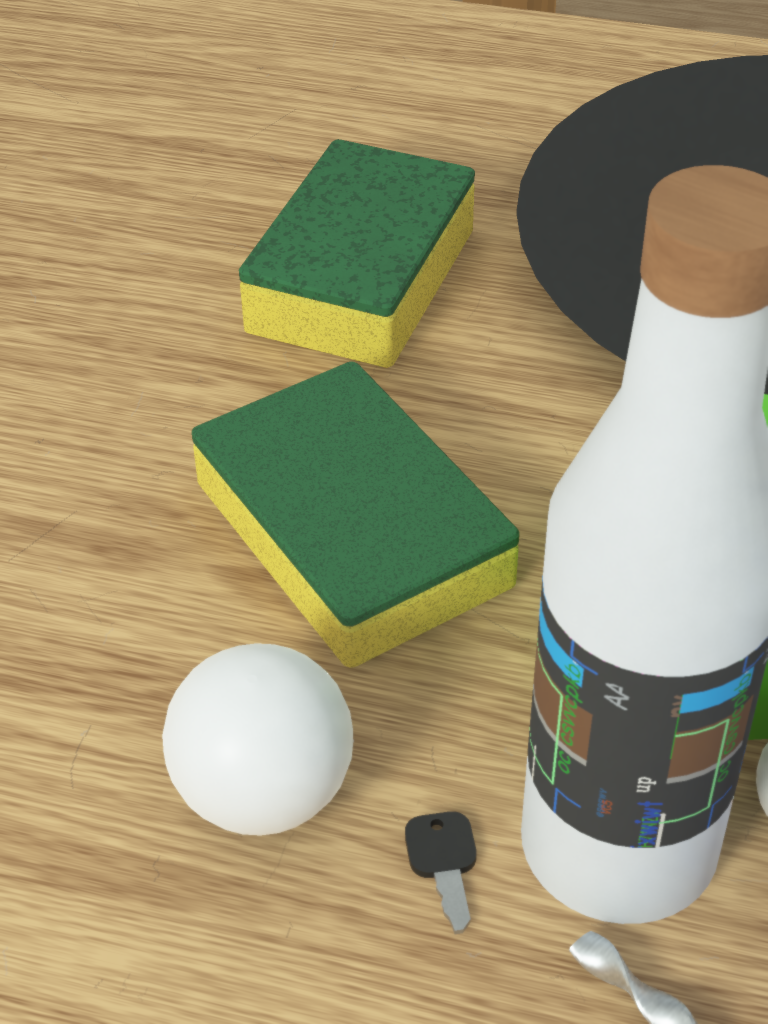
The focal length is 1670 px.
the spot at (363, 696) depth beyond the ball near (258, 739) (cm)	7.4
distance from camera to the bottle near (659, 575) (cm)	38.5
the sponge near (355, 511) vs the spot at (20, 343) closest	sponge near (355, 511)
